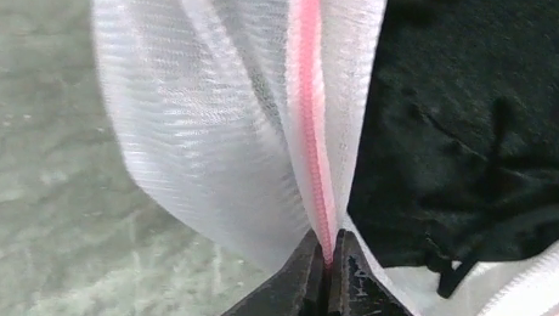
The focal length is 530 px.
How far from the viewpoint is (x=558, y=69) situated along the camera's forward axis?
0.17m

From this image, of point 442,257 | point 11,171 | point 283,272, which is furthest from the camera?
point 442,257

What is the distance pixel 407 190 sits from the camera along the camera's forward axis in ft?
0.64

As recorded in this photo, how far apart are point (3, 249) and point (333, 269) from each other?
11.7cm

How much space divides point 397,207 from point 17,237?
0.419 ft

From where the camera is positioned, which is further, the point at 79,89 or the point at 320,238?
the point at 79,89

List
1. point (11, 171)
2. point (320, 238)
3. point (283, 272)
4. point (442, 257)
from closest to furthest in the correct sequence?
point (283, 272)
point (320, 238)
point (11, 171)
point (442, 257)

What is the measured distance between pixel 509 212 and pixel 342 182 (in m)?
0.09

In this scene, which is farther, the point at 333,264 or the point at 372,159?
the point at 372,159

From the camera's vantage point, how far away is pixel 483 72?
18.0cm

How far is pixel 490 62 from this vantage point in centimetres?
17.8

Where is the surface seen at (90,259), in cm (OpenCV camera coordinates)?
(-6.2, 3.4, 18.5)

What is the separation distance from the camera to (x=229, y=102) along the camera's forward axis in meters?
0.14

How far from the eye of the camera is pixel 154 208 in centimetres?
18.9

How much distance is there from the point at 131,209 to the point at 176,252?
2.3 centimetres

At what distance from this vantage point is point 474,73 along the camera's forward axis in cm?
18.1

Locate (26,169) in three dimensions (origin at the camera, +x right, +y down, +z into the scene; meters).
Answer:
(-0.077, 0.004, 0.173)

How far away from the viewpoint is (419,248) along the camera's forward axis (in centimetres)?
19.6

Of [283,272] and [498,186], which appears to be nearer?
[283,272]

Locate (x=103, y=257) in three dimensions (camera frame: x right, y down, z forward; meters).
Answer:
(-0.058, 0.034, 0.186)

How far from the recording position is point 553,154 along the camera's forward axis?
17.8 centimetres

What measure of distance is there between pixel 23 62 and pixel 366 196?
0.387ft

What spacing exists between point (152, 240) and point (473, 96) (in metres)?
0.13
